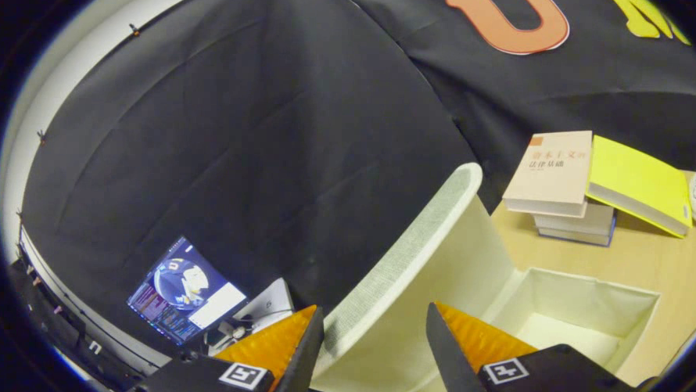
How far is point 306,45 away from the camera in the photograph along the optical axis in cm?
67.1

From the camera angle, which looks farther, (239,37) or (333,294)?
(333,294)

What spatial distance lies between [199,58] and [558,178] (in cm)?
105.0

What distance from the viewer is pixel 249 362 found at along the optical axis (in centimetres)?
7.4

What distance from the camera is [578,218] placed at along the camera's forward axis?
0.995 ft

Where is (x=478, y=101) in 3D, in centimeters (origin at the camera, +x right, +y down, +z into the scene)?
(44.8, -38.8, 73.7)

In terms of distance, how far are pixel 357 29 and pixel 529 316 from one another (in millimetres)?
1020

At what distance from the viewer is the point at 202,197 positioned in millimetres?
692

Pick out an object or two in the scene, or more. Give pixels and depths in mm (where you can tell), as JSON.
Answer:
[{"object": "yellow book", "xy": [636, 183]}, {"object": "lit screen", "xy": [182, 292], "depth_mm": 562}, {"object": "storage box", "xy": [593, 307]}]

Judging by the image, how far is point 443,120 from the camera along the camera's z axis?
83.4cm

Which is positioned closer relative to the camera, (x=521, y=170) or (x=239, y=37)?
(x=521, y=170)

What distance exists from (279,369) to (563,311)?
0.38 meters

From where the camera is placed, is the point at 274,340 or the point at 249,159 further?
the point at 249,159

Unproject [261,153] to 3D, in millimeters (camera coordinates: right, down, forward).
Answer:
(-262, -145, 719)

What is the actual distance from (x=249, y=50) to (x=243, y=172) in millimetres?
463

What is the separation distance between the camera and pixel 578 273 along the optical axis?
27.2 cm

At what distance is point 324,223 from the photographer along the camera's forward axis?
0.80 meters

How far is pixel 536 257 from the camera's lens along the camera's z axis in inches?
14.52
